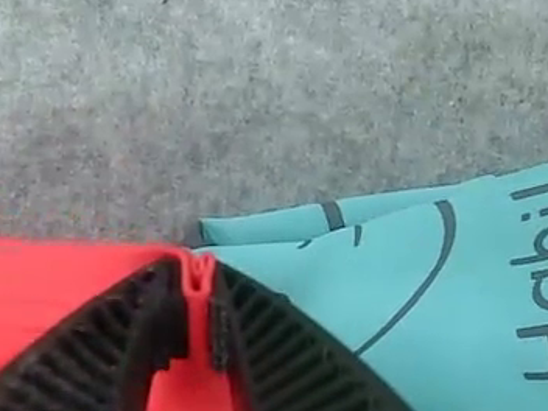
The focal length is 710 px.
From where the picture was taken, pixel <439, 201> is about 19.1 cm away.
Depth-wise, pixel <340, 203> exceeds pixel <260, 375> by 9.5 cm.
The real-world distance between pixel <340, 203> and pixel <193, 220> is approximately 4.2 cm.
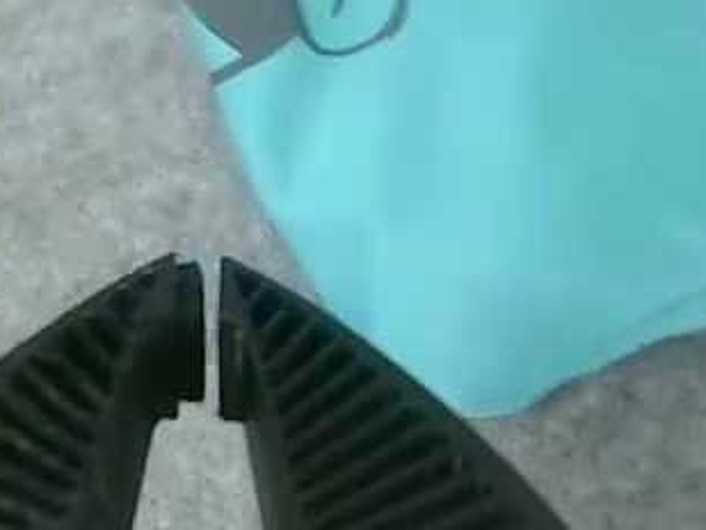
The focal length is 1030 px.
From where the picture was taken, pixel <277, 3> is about 21.6 cm away.
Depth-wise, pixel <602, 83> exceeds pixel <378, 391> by 11.7 cm.
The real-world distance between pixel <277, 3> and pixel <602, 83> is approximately 7.2 cm.
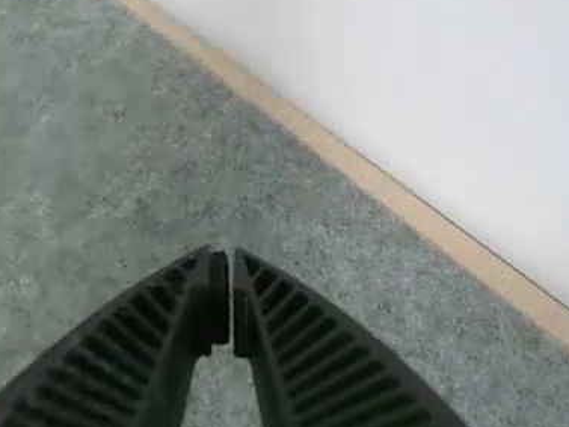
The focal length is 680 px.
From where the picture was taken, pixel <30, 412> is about 8.9 cm away.
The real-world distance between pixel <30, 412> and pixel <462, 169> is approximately 25.9 cm.
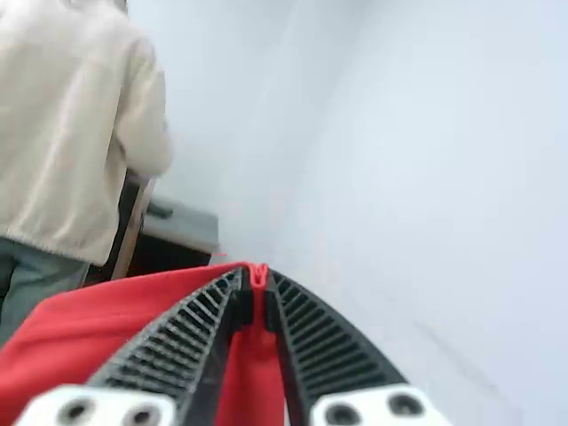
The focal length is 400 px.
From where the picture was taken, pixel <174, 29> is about 89.3 cm away.
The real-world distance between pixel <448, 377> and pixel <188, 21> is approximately 85.6 cm.
